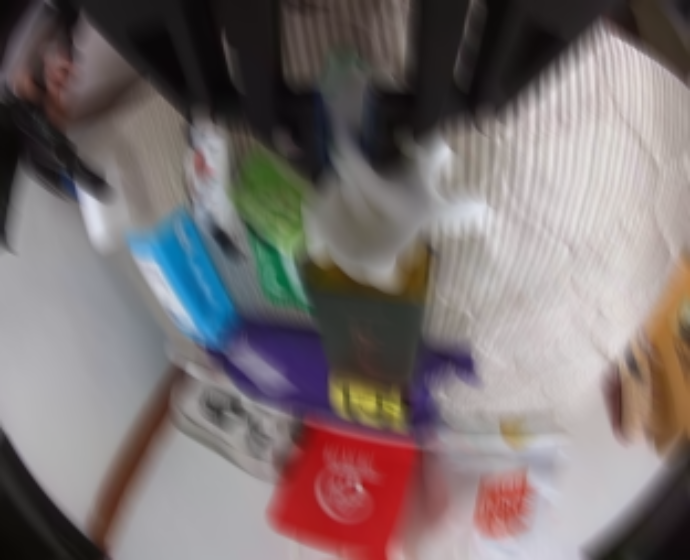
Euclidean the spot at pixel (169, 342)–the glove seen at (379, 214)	85.9 cm
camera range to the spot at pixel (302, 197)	17.4 cm
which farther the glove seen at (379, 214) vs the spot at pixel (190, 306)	the spot at pixel (190, 306)
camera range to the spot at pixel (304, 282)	16.7 cm
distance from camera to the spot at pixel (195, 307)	25.5 cm
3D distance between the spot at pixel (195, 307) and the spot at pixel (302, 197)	18.6 cm
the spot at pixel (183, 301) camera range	25.3 cm
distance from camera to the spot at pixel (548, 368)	22.9 cm
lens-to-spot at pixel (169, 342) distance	67.0 cm
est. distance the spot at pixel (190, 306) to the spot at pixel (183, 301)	1.0 cm
